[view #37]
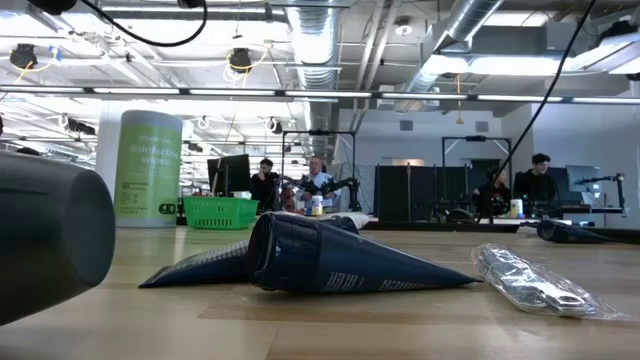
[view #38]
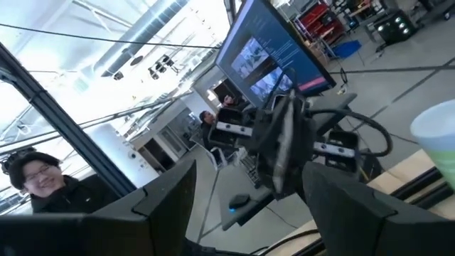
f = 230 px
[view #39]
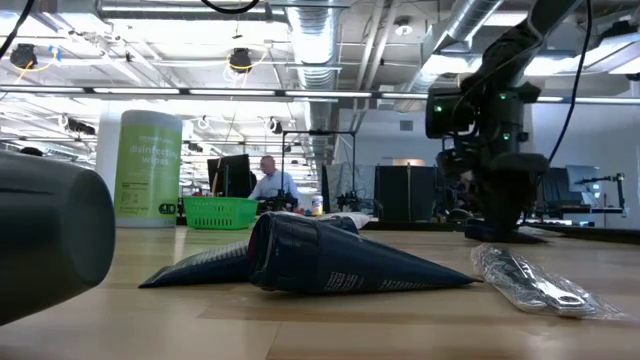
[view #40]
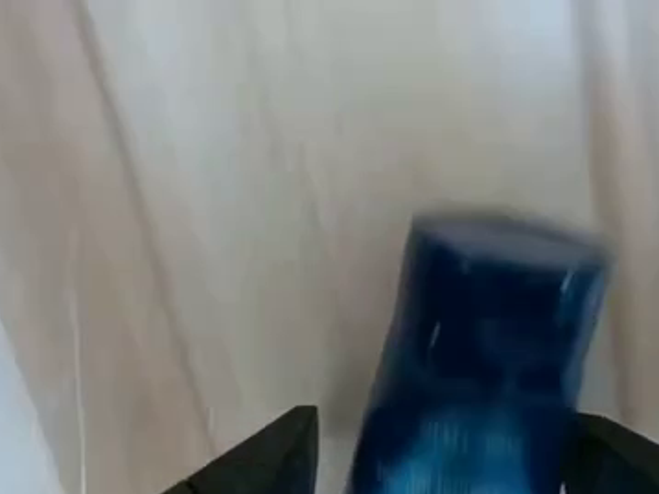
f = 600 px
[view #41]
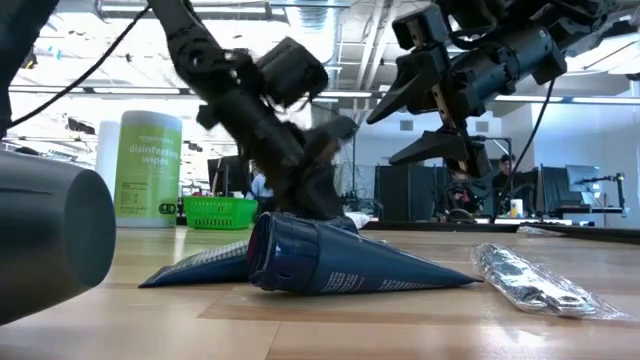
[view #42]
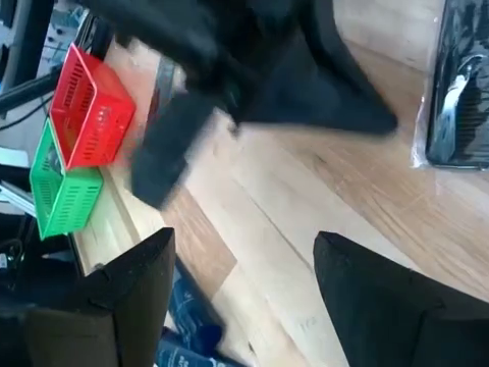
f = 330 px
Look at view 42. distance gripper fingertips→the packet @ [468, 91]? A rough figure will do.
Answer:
13 centimeters
